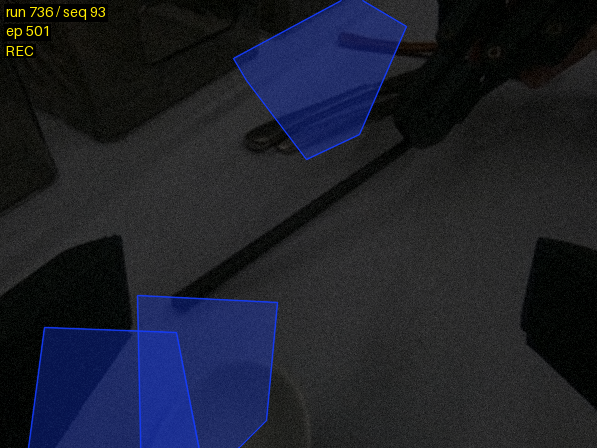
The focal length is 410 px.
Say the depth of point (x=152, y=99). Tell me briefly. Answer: In camera coordinates, point (x=152, y=99) has a depth of 22.7 centimeters.
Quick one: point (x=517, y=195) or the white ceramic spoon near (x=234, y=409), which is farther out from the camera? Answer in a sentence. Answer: Between the white ceramic spoon near (x=234, y=409) and point (x=517, y=195), the one lying at greater depth is point (x=517, y=195).
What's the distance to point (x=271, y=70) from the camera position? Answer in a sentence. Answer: Judging by eye, point (x=271, y=70) is 29.3 centimeters from the camera.
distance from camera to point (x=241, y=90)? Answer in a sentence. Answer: From the viewpoint of this photo, point (x=241, y=90) is 27.0 centimeters away.
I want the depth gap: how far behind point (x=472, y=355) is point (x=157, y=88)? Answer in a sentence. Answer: Behind point (x=472, y=355), at a greater camera distance, sits point (x=157, y=88), by 7.1 centimeters.
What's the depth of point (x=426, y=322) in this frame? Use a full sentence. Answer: The distance from the camera to point (x=426, y=322) comes out to 16.4 centimeters.
